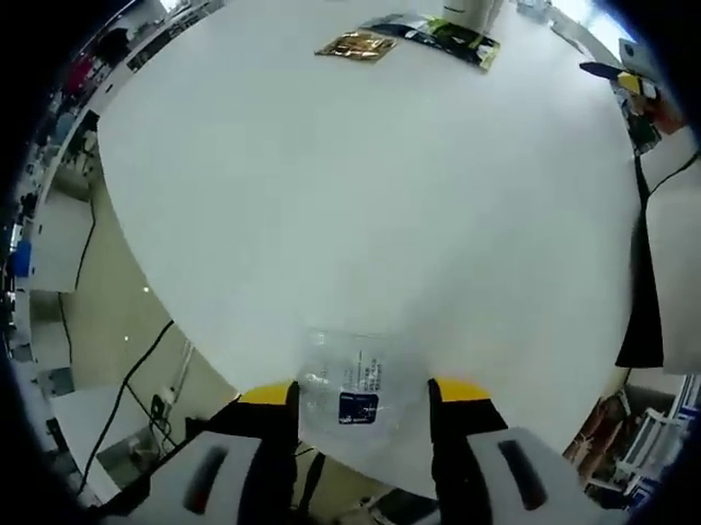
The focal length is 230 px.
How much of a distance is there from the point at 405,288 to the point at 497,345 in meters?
0.070

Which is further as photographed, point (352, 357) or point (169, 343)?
point (169, 343)

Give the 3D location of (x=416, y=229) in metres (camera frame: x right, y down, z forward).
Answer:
(0.031, -0.027, 0.126)

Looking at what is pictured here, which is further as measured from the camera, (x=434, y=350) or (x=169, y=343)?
(x=169, y=343)

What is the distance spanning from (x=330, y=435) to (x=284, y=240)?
121 millimetres

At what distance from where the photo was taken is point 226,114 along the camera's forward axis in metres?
0.137

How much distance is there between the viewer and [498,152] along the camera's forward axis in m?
0.130

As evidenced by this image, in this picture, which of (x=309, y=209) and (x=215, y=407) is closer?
(x=309, y=209)

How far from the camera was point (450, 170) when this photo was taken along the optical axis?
0.422 feet

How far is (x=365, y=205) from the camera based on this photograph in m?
0.127

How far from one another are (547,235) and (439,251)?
0.298 feet

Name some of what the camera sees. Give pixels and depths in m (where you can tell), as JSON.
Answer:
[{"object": "clear bottle", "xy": [349, 385]}, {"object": "black-and-green packet", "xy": [451, 38]}, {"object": "golden-brown sachet", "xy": [353, 47]}, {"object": "white counter", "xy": [362, 187], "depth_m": 0.128}]

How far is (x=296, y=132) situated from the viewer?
0.132 meters

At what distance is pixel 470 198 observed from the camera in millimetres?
127

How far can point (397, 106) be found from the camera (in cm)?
13.3

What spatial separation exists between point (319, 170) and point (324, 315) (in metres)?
0.087

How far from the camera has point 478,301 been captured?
122 millimetres

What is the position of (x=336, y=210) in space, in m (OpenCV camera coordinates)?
(-0.014, -0.038, 0.127)
